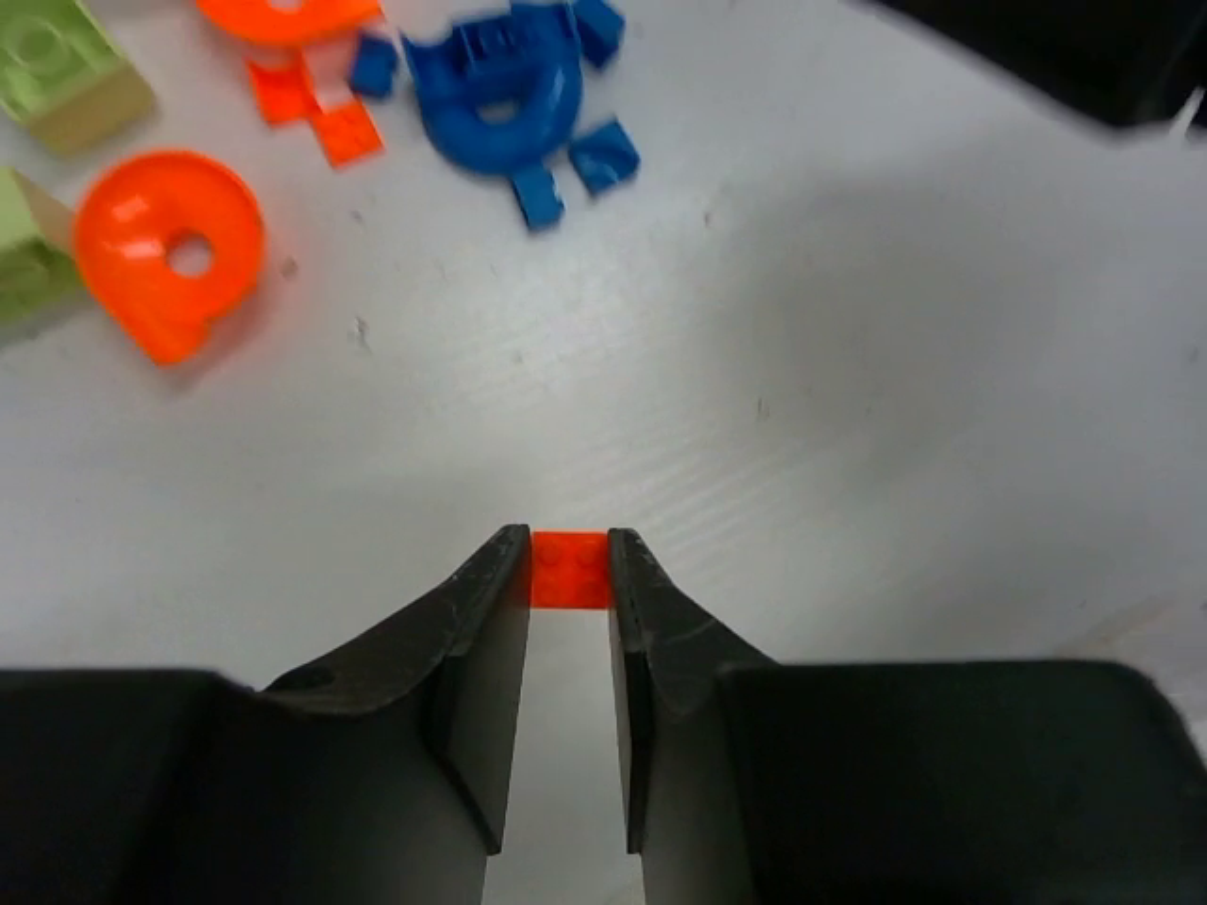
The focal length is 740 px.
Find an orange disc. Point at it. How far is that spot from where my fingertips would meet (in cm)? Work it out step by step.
Where the fingertips would meet: at (578, 543), depth ≈ 14.9 cm
Orange disc: at (161, 198), depth ≈ 19.3 cm
Forward = object depth - fingertip depth = 19.3 - 14.9 = 4.4 cm
Right of the fingertips ≈ -11.2 cm
Down from the fingertips ≈ -8.6 cm
Distance = √(forward² + right² + down²) = √(4.4² + (-11.2)² + (-8.6)²) = 14.8 cm
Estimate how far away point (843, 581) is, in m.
0.22
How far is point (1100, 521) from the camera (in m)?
0.23
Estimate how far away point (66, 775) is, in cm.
3.1
